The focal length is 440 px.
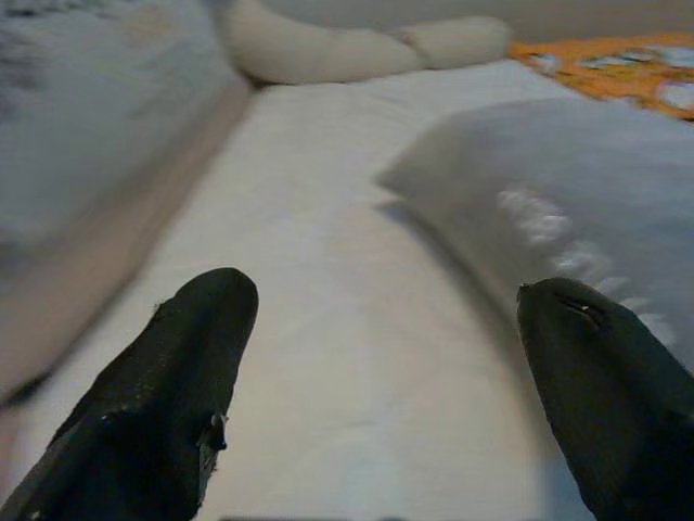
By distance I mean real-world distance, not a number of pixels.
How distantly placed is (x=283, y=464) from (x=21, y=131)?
374mm

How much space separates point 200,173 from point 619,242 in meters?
0.609

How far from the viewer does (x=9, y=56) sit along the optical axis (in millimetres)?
402

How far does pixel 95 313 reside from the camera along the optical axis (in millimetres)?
413

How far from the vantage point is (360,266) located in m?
0.467

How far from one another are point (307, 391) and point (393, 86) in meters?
0.839

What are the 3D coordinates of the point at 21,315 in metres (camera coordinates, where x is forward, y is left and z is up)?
(0.362, 0.273, -0.044)

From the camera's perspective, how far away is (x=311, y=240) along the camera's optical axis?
1.685 feet

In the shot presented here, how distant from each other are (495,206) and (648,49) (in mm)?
949

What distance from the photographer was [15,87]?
15.84 inches

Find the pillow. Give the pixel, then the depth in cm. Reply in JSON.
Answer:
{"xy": [575, 175], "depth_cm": 29.8}

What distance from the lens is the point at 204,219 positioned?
573mm

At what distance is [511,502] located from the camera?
273mm

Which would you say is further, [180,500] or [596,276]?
[596,276]

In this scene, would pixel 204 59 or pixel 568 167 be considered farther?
pixel 204 59

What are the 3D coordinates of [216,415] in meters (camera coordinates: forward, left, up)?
(0.077, 0.024, -0.027)

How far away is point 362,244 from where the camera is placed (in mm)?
500

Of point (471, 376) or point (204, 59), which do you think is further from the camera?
point (204, 59)
